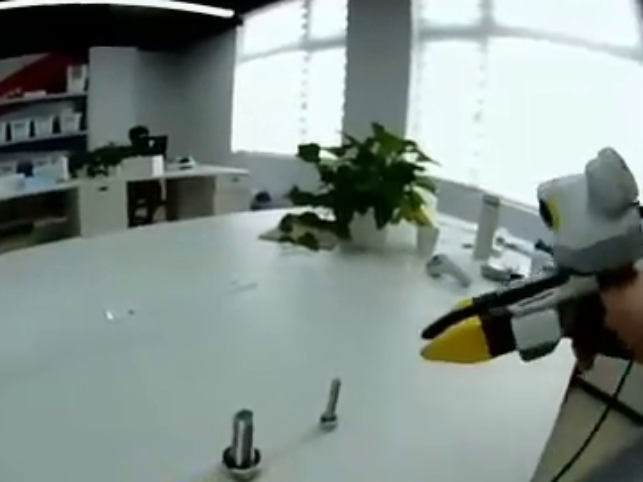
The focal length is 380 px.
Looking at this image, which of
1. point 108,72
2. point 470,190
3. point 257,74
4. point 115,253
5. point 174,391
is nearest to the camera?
point 174,391

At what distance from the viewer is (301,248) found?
103.7cm

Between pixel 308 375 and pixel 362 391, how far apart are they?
2.84 inches

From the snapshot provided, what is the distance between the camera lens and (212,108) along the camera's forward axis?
4.649 m

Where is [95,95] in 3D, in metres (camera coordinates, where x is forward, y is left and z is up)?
(4.447, 3.014, 2.258)

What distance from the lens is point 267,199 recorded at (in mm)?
3874

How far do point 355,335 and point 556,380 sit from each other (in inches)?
14.26

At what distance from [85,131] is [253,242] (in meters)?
4.787

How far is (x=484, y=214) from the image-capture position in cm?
121.8

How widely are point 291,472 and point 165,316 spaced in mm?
362

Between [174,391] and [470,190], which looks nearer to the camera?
[174,391]

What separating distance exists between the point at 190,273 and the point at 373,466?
1.892 ft

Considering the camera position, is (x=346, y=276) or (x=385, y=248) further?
(x=385, y=248)

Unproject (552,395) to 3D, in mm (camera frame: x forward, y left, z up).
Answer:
(477, -373, -208)

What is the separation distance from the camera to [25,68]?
3702 millimetres

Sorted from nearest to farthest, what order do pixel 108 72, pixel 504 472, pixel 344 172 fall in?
1. pixel 504 472
2. pixel 344 172
3. pixel 108 72

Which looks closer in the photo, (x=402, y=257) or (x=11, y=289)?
(x=11, y=289)

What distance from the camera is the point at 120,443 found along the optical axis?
0.290 m

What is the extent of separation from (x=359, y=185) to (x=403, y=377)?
572 mm

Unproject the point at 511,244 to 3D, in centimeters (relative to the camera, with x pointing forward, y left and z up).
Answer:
(156.4, -85.8, 2.5)

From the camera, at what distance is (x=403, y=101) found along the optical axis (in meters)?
2.720

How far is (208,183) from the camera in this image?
337.1 cm

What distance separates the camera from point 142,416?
33.5cm
